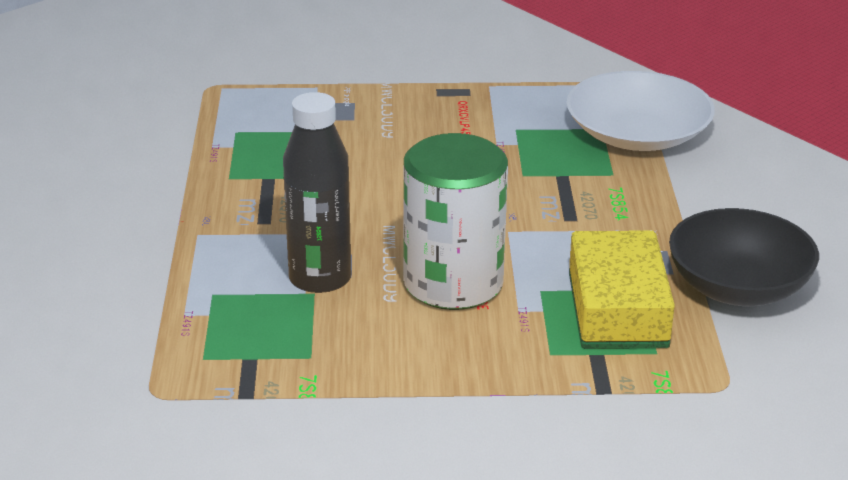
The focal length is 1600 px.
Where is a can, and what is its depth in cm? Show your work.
Position in the image: (454, 220)
Endpoints: (455, 133), (455, 309)
Apparent size = 309 - 133 = 176 px
Physical size ≈ 12.7 cm
Depth = focal length · physical size / apparent size = 1600 · 12.7 / 176 = 115.5 cm
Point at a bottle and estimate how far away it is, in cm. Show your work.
Position in the image: (317, 197)
Endpoints: (313, 92), (319, 292)
Apparent size = √((319 - 313)² + (292 - 92)²) = 200 px
Physical size ≈ 15.1 cm
Depth = focal length · physical size / apparent size = 1600 · 15.1 / 200 = 120.8 cm
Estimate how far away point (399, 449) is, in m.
1.034
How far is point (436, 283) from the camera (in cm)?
114.6
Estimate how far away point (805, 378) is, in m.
1.098
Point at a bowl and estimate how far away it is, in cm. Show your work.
Position in the image: (640, 109)
Endpoints: (569, 111), (714, 111)
Apparent size = 714 - 569 = 145 px
Physical size ≈ 12.3 cm
Depth = focal length · physical size / apparent size = 1600 · 12.3 / 145 = 135.7 cm
